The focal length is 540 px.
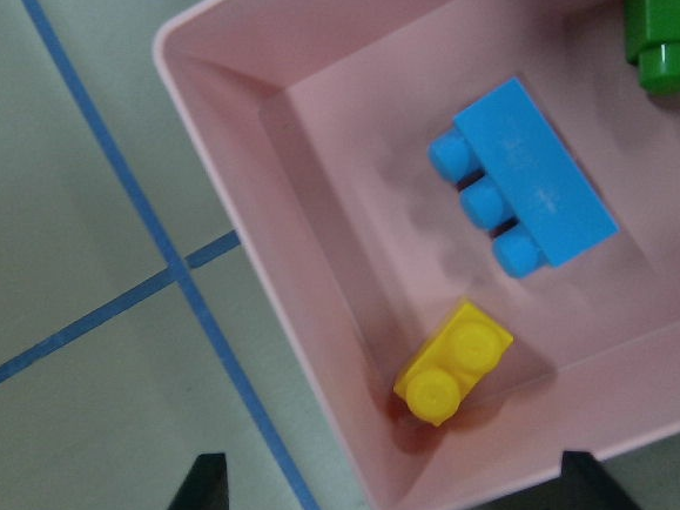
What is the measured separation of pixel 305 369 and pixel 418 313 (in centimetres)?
12.3

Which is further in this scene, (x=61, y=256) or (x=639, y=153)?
(x=61, y=256)

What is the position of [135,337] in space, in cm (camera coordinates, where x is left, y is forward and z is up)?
(14.0, 37.6, -5.7)

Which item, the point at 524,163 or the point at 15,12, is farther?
the point at 15,12

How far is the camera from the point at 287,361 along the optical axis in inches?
14.08

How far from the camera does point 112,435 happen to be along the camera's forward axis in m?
0.381

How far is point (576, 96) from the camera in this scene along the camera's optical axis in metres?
0.321

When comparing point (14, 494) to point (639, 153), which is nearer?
point (639, 153)

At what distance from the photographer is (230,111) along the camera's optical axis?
306 mm

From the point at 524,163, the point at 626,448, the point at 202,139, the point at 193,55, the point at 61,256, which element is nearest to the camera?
the point at 626,448

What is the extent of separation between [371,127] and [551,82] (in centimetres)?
11.0

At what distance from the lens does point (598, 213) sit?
28.5cm

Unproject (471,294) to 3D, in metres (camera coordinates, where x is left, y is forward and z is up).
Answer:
(-0.081, 0.334, -0.024)

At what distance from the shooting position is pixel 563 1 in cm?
32.1

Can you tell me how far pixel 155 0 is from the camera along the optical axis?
14.53 inches

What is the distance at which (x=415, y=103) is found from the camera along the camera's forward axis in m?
0.337

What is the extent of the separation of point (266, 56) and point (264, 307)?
0.155 metres

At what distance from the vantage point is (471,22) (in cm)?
33.0

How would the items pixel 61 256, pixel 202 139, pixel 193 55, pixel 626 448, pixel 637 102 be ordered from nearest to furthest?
pixel 626 448
pixel 202 139
pixel 193 55
pixel 637 102
pixel 61 256

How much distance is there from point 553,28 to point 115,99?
0.937ft

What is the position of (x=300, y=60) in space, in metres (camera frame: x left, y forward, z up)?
(0.024, 0.324, 0.115)

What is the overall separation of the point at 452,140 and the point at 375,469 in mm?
179

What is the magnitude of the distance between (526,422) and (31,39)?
0.405 metres
